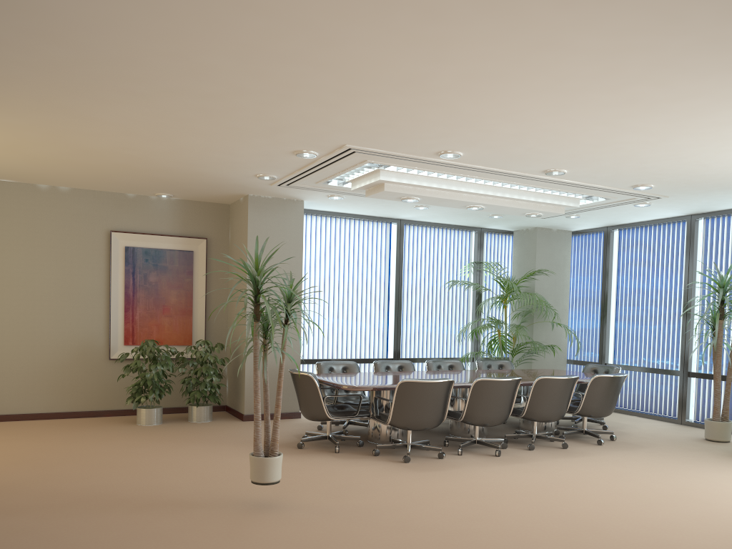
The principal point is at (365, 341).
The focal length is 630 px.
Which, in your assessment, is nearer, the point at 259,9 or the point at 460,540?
the point at 259,9

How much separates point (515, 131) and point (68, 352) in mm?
6319

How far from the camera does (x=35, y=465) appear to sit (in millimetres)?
5886

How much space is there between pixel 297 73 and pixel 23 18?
157 centimetres

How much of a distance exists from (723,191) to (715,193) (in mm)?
99

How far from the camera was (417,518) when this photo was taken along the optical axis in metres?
4.62

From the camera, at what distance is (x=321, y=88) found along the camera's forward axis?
438 cm

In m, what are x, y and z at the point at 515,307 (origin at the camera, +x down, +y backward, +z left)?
(-0.55, -10.20, -2.41)

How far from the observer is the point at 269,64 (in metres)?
3.97

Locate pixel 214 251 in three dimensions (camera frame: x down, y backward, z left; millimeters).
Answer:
(-1310, -9147, 2204)

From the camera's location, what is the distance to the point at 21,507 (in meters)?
4.64

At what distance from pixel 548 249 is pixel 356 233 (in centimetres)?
339

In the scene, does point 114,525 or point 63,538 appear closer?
point 63,538

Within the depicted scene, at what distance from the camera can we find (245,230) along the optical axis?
27.9 feet

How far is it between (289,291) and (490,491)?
2436 millimetres

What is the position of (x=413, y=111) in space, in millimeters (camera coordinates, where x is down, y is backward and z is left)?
(-1756, -4818, -363)

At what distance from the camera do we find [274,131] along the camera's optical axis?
5428 millimetres

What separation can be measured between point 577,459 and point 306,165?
167 inches

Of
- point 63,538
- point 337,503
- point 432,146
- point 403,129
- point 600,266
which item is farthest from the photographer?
point 600,266

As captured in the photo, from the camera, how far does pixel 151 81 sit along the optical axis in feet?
14.2

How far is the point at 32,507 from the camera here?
4.63 m

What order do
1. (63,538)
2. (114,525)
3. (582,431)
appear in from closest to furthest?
(63,538) → (114,525) → (582,431)

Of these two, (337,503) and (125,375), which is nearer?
(337,503)
